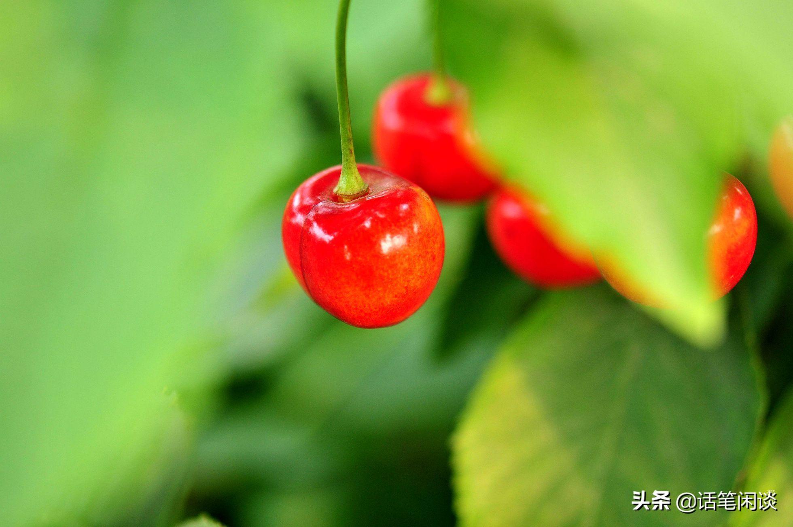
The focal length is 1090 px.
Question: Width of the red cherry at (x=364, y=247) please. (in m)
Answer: 0.021 m

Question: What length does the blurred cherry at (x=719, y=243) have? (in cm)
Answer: 1.8 cm

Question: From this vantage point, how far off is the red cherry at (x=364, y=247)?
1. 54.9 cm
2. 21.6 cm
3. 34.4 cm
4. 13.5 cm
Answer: 4. 13.5 cm

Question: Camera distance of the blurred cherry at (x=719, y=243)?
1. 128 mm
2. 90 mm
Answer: 1. 128 mm

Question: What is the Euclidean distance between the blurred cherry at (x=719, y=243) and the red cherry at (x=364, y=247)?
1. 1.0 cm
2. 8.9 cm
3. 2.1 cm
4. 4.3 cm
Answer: 4. 4.3 cm

